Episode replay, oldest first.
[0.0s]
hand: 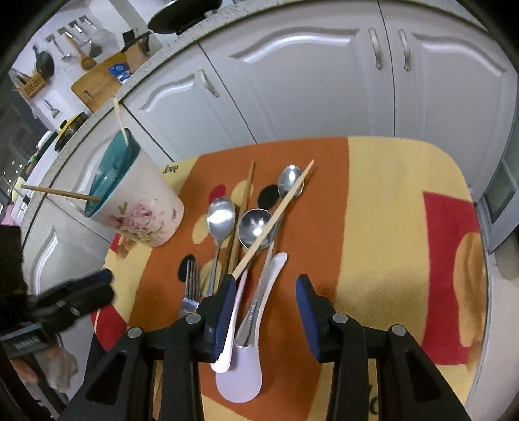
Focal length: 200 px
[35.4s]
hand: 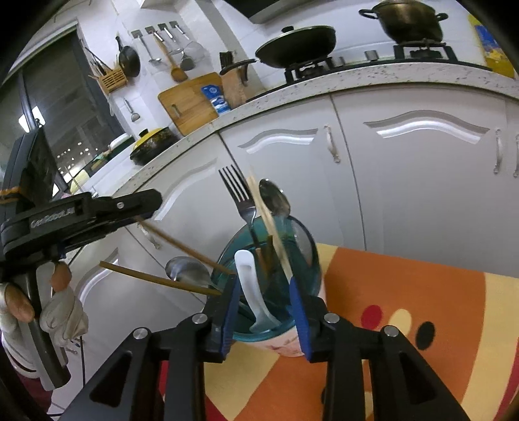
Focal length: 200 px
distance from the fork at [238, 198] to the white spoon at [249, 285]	10.8 cm
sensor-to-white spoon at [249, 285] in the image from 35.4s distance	14.1 cm
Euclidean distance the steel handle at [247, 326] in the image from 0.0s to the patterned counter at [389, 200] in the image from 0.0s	17.7 cm
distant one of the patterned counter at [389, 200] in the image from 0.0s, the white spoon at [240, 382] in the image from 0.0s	The patterned counter
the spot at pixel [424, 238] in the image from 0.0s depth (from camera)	13.5 cm
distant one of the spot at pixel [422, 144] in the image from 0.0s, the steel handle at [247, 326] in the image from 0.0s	The spot at pixel [422, 144] in the image from 0.0s
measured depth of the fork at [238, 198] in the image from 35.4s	21.7 cm
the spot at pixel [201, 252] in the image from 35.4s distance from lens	71.3 cm
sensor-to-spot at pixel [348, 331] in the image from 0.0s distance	6.9 cm
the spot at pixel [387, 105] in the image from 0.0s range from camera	35.5 cm
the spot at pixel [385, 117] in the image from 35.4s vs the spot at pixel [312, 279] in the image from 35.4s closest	The spot at pixel [312, 279] in the image from 35.4s
